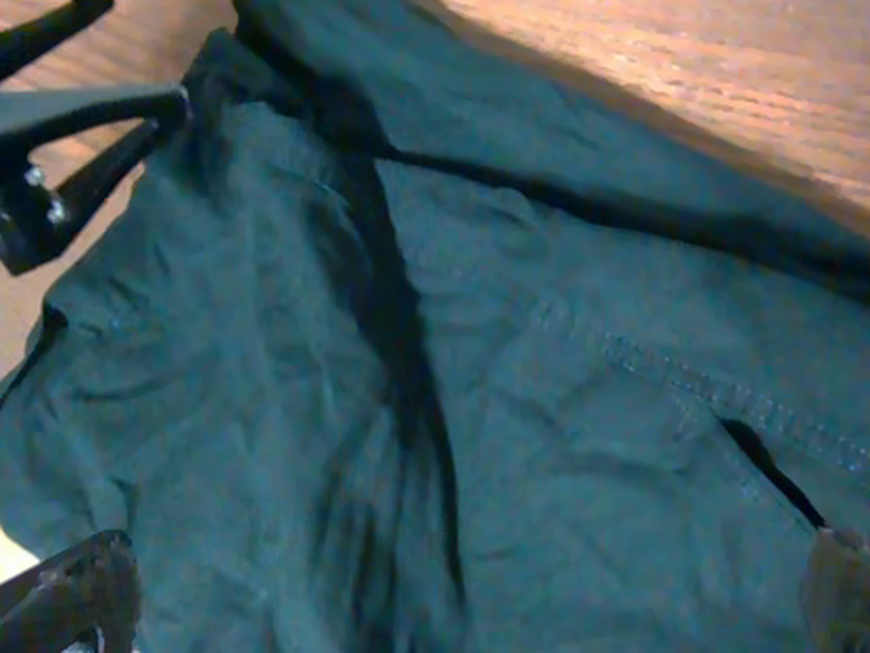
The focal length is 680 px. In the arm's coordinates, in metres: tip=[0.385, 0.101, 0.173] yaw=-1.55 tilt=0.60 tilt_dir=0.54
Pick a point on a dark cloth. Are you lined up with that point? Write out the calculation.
Dark cloth: at (558, 424)
Going straight down, the gripper lands at: (609, 470)
Offset right in the image ≈ -0.020 m
Offset up in the image ≈ 0.016 m
Image right, in the arm's axes = (cos(yaw), sin(yaw)) = (cos(-1.55), sin(-1.55)) = (0.021, -1.000)
Image up, in the arm's axes = (-sin(yaw), cos(yaw)) = (1.000, 0.021)
Move = offset right × image right + offset up × image up = -0.020 × (0.021, -1.000) + 0.016 × (1.000, 0.021) = (0.016, 0.020) m
New position = tip + move = (0.385, 0.101) + (0.016, 0.020) = (0.401, 0.121) m
Length of the move = √(0.016² + 0.020²) = 0.026 m
Lined up (within 0.02 m)? 0.026 ≥ 0.02, so no
